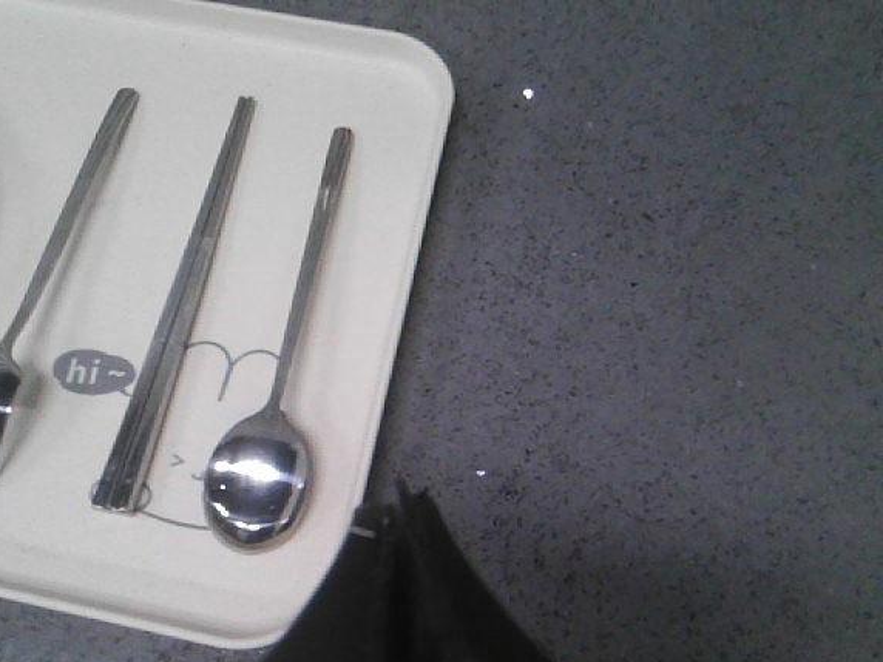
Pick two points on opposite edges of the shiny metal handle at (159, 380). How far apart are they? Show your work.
Actual span ≈ 15.1 cm
Endpoints: (112, 509), (237, 170)
Span in pixels = √((237 − 112)² + (509 − 170)²) = 361 px
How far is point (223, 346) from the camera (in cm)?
30.0
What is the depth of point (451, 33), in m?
0.37
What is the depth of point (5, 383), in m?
0.28
